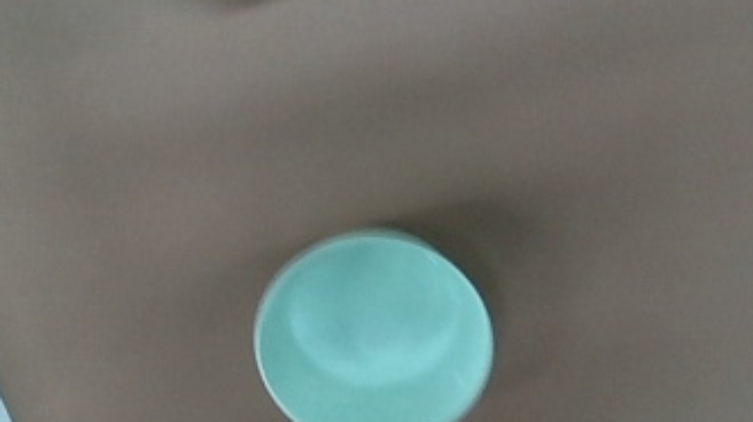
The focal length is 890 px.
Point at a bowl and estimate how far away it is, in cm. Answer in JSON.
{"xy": [377, 341], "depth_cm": 50.6}
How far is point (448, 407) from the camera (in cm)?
49.5
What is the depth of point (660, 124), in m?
0.463
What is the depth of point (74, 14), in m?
0.441
